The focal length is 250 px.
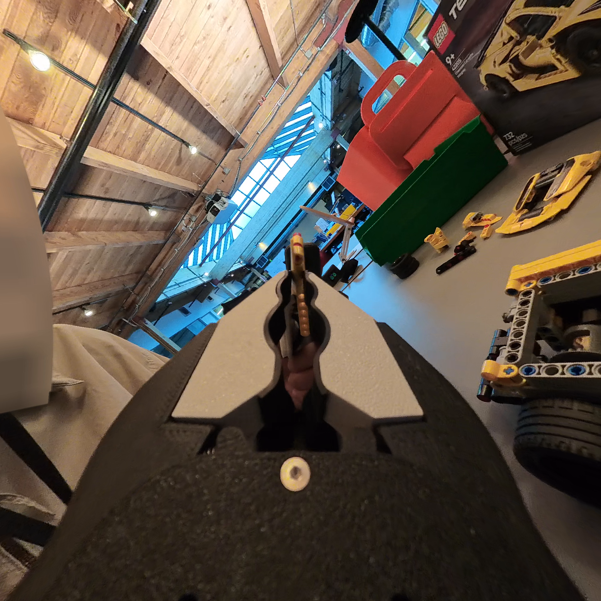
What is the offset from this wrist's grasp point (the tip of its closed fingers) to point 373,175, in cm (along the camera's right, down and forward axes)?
(21.7, -35.6, 59.5)

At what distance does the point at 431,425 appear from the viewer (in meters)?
0.062

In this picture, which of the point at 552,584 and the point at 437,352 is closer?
the point at 552,584

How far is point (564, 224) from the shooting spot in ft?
0.779

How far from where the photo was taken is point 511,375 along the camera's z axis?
120 millimetres

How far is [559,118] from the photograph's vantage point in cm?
35.3

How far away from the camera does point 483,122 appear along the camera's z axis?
0.470m

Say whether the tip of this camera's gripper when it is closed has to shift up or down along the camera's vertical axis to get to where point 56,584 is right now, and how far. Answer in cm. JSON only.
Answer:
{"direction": "down", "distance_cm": 5.8}

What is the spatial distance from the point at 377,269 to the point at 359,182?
402mm

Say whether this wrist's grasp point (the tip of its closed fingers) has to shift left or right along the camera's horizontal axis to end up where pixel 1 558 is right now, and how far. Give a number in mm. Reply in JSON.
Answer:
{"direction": "left", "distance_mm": 218}

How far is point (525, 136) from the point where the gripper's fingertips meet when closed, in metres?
0.509

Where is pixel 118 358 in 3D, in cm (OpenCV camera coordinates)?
(-27.8, 8.8, 38.5)

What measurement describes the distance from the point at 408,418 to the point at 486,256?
0.319 meters

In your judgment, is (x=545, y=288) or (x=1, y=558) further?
(x=1, y=558)

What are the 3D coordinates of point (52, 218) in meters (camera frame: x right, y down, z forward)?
(-3.017, -0.993, 3.070)

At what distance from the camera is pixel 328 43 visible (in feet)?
14.426

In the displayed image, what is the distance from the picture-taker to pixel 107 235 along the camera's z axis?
12.797 ft

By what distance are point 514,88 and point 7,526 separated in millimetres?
742

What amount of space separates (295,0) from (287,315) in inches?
218.18

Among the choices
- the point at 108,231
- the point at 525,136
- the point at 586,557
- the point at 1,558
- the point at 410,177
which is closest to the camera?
the point at 586,557

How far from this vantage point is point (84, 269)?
4.101m

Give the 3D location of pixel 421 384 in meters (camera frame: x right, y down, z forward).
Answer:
(0.034, 0.024, 0.072)

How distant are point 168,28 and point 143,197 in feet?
7.219

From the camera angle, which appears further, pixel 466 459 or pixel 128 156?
pixel 128 156

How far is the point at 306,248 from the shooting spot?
1.032 feet

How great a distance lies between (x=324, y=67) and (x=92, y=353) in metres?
5.961

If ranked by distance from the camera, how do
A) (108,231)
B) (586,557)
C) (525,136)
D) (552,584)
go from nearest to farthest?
(552,584)
(586,557)
(525,136)
(108,231)
